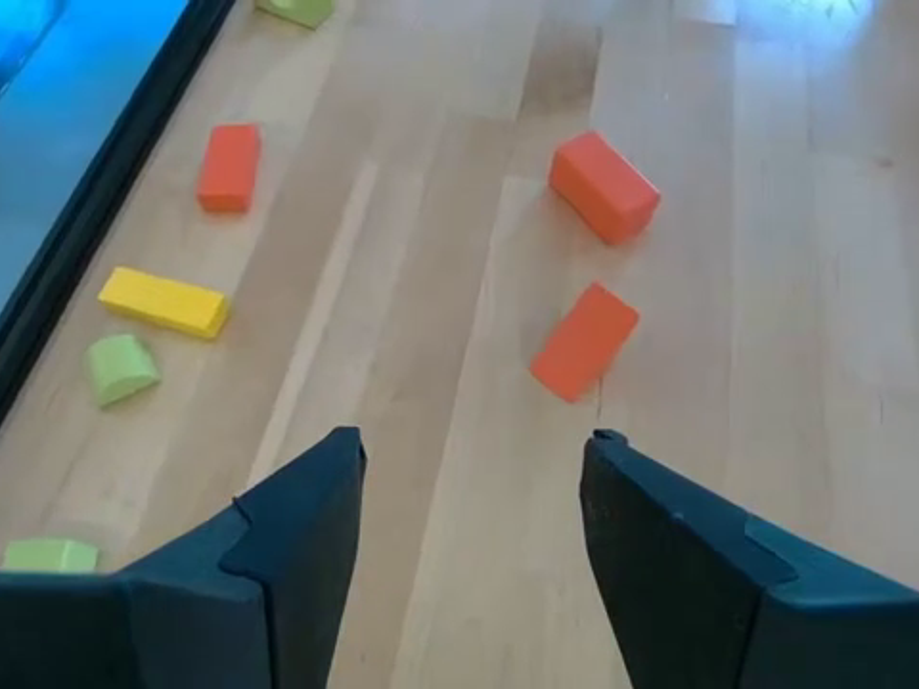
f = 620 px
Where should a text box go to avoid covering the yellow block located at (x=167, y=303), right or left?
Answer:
right
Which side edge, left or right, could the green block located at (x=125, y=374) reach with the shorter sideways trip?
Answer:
left
